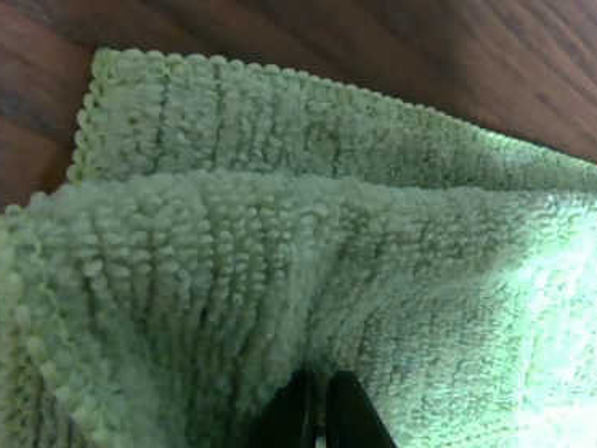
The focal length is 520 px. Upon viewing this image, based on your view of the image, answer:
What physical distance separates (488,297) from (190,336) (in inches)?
2.50

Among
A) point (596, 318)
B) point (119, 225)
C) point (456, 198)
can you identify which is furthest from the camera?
point (596, 318)

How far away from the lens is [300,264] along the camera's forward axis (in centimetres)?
8.2

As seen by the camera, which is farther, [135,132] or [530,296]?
[530,296]

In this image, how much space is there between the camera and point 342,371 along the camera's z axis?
0.305 ft

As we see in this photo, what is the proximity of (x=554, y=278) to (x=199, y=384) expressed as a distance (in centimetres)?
8.2

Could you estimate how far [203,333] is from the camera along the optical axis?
7.9cm

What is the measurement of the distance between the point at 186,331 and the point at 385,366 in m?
0.04

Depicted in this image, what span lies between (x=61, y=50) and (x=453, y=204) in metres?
0.07

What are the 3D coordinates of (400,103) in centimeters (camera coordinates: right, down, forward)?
(2.0, -2.3, 9.9)

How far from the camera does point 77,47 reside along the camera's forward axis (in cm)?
7.4

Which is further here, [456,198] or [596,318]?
[596,318]

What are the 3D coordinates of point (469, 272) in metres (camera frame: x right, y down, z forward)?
(0.034, 0.010, 0.102)

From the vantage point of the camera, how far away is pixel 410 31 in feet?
0.33

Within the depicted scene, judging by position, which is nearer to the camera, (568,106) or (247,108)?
(247,108)

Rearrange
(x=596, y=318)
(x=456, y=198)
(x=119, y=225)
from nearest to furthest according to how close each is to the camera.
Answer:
(x=119, y=225), (x=456, y=198), (x=596, y=318)

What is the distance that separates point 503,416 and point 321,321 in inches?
2.37

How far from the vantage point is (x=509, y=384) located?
0.390 ft

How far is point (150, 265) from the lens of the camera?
0.07 m

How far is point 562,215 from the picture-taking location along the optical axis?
11.2 cm

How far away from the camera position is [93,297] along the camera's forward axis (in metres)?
0.07

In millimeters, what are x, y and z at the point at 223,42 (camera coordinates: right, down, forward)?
(-12, -29, 84)
